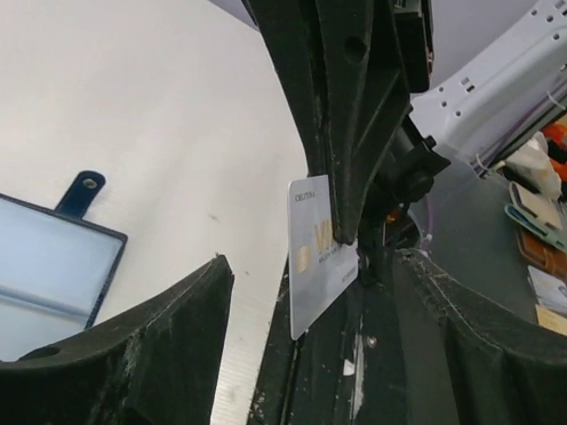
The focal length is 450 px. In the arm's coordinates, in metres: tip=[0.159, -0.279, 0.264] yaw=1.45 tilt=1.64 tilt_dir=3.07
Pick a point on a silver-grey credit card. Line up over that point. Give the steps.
Silver-grey credit card: pixel (322, 265)
Spot straight below the gripper: (304, 268)
Gap right in the picture ≈ 0.013 m
Gap up in the picture ≈ 0.015 m
Picture right, in the arm's axes = (cos(yaw), sin(yaw)) = (cos(1.45), sin(1.45)) = (0.121, 0.993)
Picture up, in the arm's axes = (-sin(yaw), cos(yaw)) = (-0.993, 0.121)
Move = gap right · picture right + gap up · picture up = 0.013 · (0.121, 0.993) + 0.015 · (-0.993, 0.121) = (-0.013, 0.015) m
Goal = tip + move = (0.159, -0.279) + (-0.013, 0.015) = (0.146, -0.264) m
Length of the move = √((-0.013)² + 0.015²) = 0.01985 m
Already lined up (within 0.02 m)? 0.01985 < 0.02, so yes
